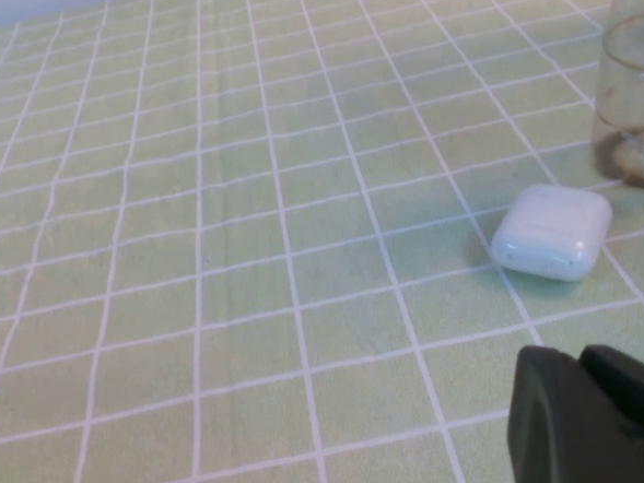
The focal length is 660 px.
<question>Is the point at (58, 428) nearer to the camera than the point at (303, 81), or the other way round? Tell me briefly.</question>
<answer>the point at (58, 428)</answer>
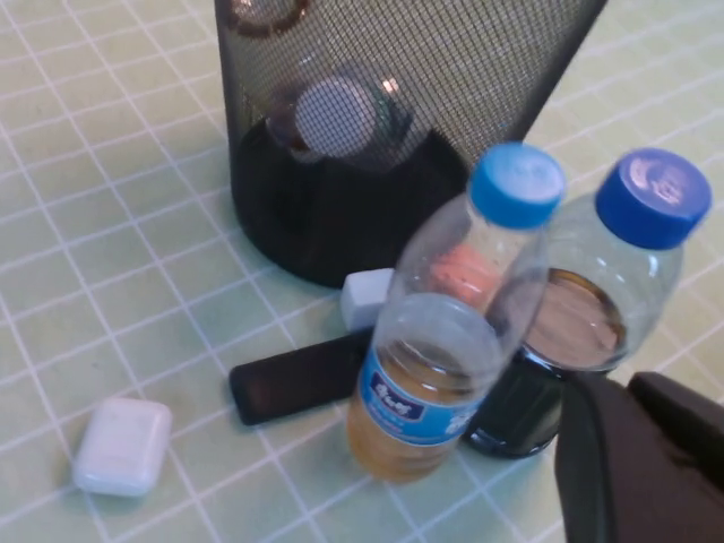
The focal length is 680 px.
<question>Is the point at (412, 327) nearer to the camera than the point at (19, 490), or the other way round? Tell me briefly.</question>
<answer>the point at (412, 327)</answer>
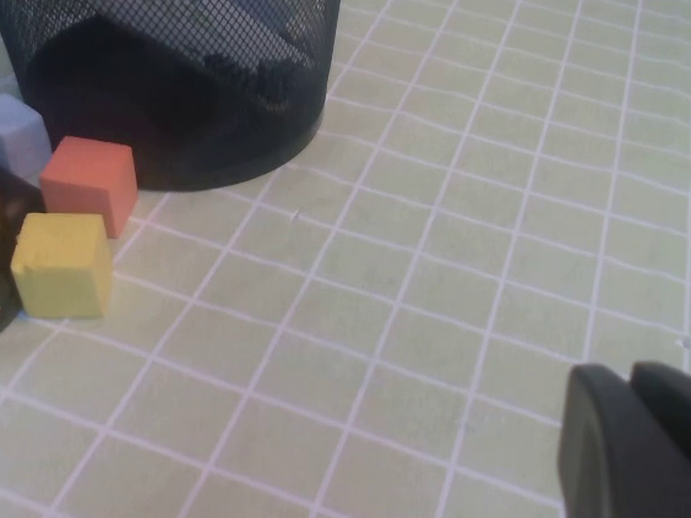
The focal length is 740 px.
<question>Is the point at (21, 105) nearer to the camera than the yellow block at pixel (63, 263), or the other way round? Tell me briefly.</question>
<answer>the yellow block at pixel (63, 263)</answer>
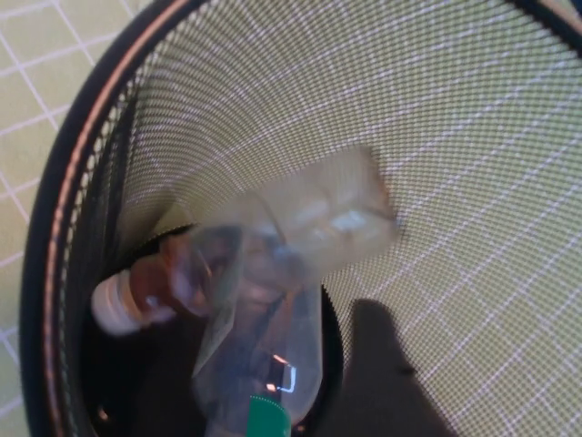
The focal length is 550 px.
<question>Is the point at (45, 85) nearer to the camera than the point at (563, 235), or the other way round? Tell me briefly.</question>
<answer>the point at (45, 85)</answer>
